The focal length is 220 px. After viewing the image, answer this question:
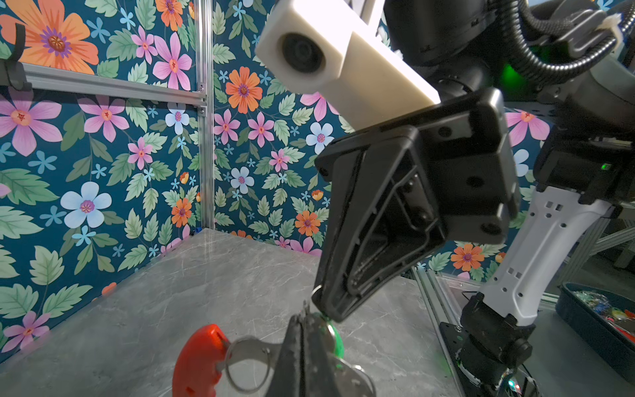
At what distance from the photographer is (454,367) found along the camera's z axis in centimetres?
42.6

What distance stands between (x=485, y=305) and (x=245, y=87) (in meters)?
0.749

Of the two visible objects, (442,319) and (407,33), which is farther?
(442,319)

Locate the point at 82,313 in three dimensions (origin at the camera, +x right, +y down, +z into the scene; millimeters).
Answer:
(-433, 205, 432)

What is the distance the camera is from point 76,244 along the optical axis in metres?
0.434

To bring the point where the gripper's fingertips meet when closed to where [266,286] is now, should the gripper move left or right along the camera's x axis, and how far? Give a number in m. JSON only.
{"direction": "left", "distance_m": 0.096}

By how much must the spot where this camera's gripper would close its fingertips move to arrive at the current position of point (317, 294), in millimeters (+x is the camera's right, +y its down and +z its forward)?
(7, -11, 7)

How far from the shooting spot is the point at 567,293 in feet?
1.840

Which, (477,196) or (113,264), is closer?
(477,196)

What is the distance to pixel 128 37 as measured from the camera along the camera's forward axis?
0.457m

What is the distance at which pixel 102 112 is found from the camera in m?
0.440

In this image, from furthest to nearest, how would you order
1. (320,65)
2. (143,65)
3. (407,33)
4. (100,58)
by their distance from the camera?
(143,65)
(100,58)
(407,33)
(320,65)

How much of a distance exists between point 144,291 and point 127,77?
436mm

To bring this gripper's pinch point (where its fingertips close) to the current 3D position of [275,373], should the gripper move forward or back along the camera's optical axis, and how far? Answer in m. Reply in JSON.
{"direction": "back", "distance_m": 0.033}

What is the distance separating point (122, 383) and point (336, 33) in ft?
1.632

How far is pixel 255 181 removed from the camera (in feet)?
2.498

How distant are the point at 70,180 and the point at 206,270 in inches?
12.70

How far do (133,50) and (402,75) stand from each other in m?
0.604

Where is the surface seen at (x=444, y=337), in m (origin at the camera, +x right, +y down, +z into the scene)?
(0.302, 0.275, 0.475)

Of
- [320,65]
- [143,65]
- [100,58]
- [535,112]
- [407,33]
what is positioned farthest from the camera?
[143,65]

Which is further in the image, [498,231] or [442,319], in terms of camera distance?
[442,319]

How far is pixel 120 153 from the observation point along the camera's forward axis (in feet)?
1.609

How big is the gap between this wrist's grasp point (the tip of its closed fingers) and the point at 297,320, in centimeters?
0.9

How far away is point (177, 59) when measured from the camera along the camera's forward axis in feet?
1.928

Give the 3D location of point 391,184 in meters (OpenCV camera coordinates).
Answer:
(0.042, -0.008, 0.106)

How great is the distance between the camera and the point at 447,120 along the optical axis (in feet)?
0.346

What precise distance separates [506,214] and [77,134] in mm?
608
